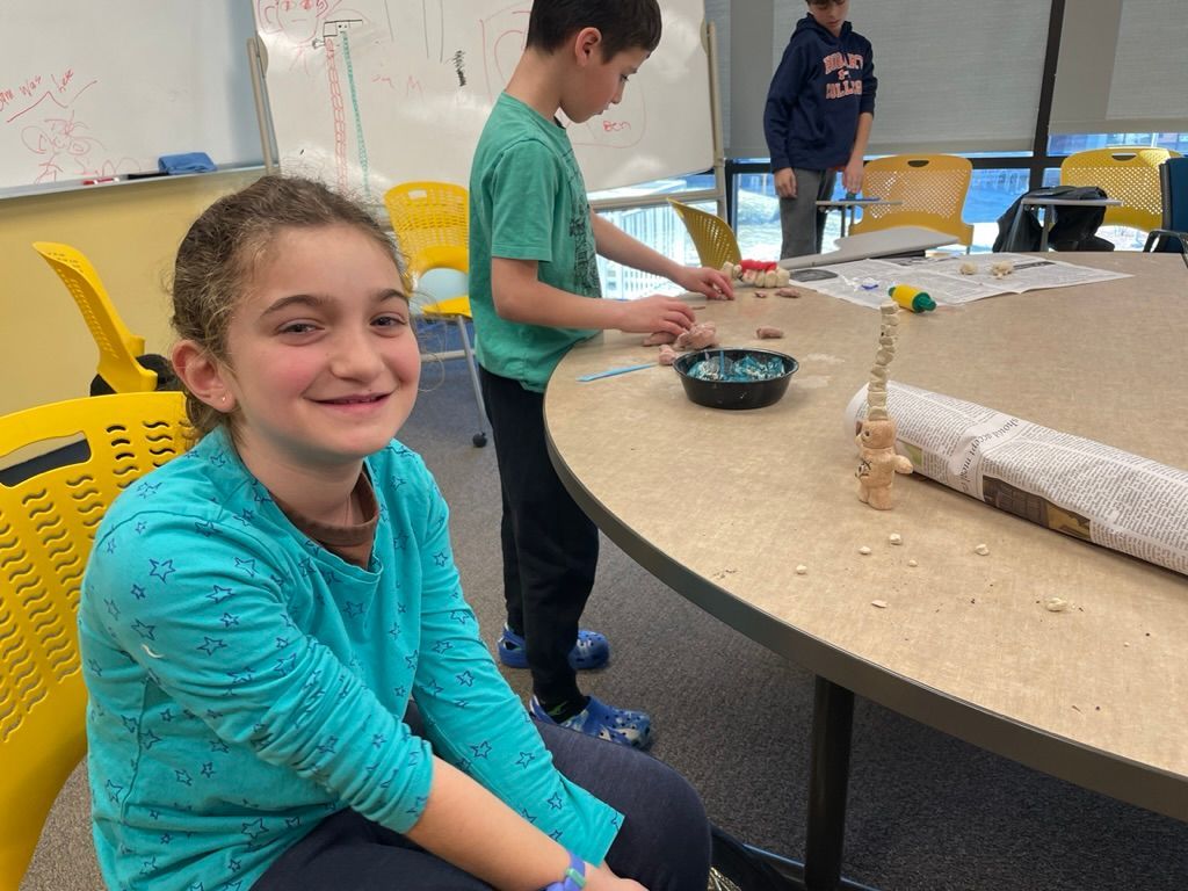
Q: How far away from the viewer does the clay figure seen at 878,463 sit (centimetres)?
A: 114.2
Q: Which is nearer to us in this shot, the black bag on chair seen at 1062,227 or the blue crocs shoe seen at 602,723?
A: blue crocs shoe
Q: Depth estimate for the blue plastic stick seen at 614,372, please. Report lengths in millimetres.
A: 1570
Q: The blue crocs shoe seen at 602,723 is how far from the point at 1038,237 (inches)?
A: 93.1
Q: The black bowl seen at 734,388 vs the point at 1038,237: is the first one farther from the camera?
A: no
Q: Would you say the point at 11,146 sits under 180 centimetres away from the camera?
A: no
